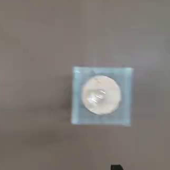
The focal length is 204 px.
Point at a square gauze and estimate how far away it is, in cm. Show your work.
Pixel: (79, 95)
Endpoints: (101, 125), (103, 66)
Apparent size = √((103 - 101)² + (125 - 66)²) = 59 px
Actual size ≈ 12.8 cm
Depth = focal length · actual size / apparent size = 204 · 12.8 / 59 = 44.3 cm
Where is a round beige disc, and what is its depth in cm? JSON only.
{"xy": [110, 85], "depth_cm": 43.3}
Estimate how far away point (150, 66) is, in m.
0.543
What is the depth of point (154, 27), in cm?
53.5
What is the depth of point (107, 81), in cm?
43.4
